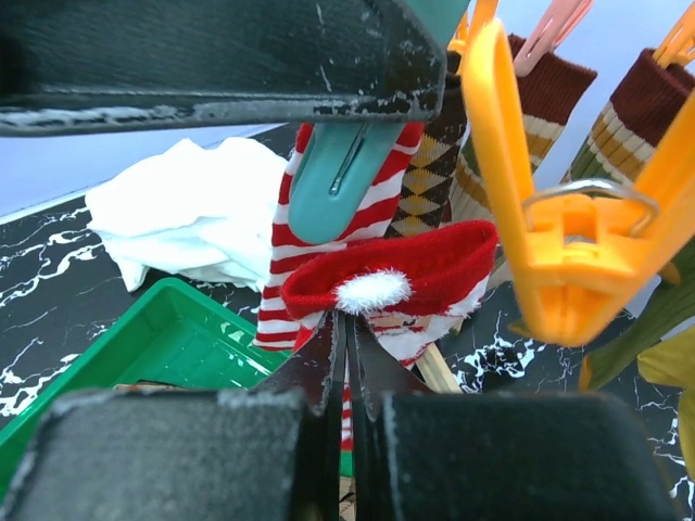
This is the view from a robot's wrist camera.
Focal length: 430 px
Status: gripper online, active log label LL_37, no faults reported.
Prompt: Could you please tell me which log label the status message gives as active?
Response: The active log label is LL_37.

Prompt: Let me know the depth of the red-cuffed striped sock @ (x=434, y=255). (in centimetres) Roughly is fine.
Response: roughly 13 cm

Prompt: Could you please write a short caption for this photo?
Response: A robot gripper reaches a red-and-white striped sock hanging among other patterned socks and colourful clips above a black marbled surface.

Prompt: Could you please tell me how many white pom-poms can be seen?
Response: There is one white pom-pom.

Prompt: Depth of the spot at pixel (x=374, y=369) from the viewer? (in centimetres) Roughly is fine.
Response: roughly 9 cm

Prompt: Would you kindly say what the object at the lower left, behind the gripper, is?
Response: It is a green plastic tray.

